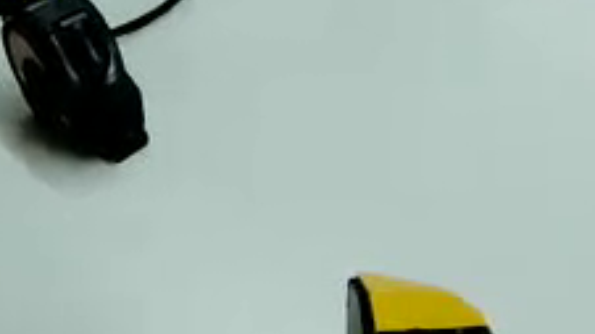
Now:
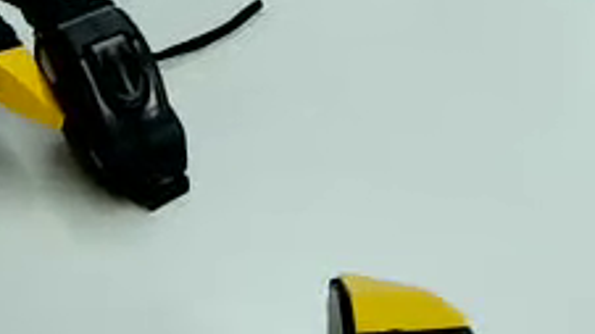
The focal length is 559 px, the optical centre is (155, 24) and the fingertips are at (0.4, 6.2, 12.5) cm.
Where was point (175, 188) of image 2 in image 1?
[137, 141]
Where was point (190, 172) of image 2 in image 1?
[148, 129]
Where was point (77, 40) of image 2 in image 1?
[46, 19]
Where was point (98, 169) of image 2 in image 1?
[67, 131]
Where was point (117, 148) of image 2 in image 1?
[82, 111]
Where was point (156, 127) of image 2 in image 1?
[116, 91]
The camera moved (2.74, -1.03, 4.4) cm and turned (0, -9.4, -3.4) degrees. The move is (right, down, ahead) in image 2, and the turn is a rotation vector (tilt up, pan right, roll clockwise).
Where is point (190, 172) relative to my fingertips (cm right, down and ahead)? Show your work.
Same point in image 1: (148, 129)
Lens distortion: small
With the camera's turn undone = (148, 129) rotated by (0, 9.4, 3.4) degrees = (234, 132)
Parallax in x = 234 - 190 = 44 px
Pixels from centre = 234 - 155 = 79 px
Depth = (focal length × move right - pixels from centre × move ahead) / parallax = (559 × 2.74 - 79 × 4.4) / 44 = (1531.66 - 347.6) / 44 = 1184.06 / 44 = 26.9 cm
Right of the camera ≈ 1.7 cm
Down from the camera ≈ 7.3 cm
From the fingertips = (right, down, depth) - fingertips = (1.7, 7.3, 26.9) - (0.4, 6.2, 12.5) = (1.3, 1.1, 14.4) cm
Between the fingers? no
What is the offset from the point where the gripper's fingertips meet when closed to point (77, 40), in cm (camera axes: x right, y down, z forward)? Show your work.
Same point in image 1: (46, 19)
Lens distortion: small
With the camera's turn undone = (46, 19) rotated by (0, 9.4, 3.4) degrees = (139, 15)
Parallax in x = 139 - 77 = 62 px
Pixels from centre = 139 - 155 = -16 px
Depth = (focal length × move right - pixels from centre × move ahead) / parallax = (559 × 2.74 - (-16) × 4.4) / 62 = (1531.66 - (-70.4)) / 62 = 1602.06 / 62 = 25.8 cm
Right of the camera = (x - centre x) × depth / focal length = (77 - 155) × 25.8 / 559 = -3.6 cm
Down from the camera = (y - centre y) × depth / focal length = (40 - 24) × 25.8 / 559 = 0.7 cm
From the fingertips = (right, down, depth) - fingertips = (-3.6, 0.7, 25.8) - (0.4, 6.2, 12.5) = (-4.0, -5.5, 13.3) cm
Between the fingers? no
